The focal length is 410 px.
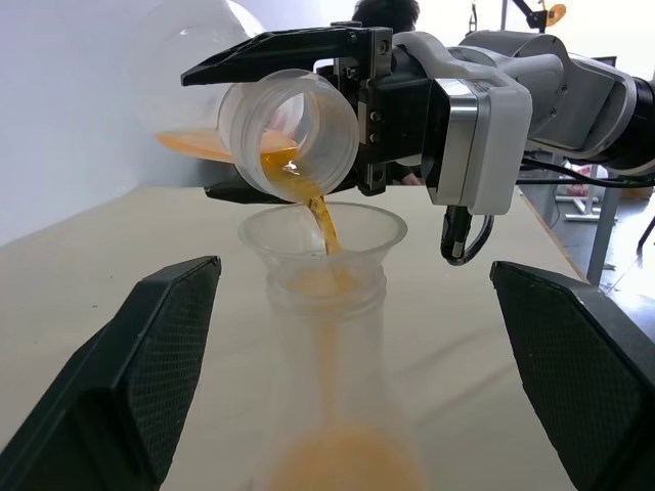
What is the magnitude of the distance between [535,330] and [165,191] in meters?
0.833

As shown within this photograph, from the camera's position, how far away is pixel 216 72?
14.2 centimetres

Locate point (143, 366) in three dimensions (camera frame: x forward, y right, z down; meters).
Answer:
(0.061, -0.028, 0.018)

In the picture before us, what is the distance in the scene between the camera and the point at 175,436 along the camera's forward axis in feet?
0.239

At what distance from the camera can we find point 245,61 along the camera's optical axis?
0.468 feet

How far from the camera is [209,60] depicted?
146 millimetres

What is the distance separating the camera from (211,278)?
3.74 inches

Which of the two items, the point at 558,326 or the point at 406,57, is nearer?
the point at 558,326

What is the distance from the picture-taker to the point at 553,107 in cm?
24.1

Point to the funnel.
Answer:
[317, 237]

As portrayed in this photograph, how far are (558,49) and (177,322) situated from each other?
25.5 centimetres

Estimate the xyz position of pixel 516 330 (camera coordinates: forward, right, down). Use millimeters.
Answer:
(89, 42, 19)

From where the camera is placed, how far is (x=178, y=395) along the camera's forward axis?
7.3 cm

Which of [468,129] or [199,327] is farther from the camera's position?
[468,129]

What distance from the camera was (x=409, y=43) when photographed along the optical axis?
0.178 m

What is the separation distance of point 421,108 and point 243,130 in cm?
6.9

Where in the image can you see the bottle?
(328, 408)

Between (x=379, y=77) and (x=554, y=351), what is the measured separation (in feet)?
0.394

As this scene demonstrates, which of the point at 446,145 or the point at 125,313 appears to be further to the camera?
the point at 446,145
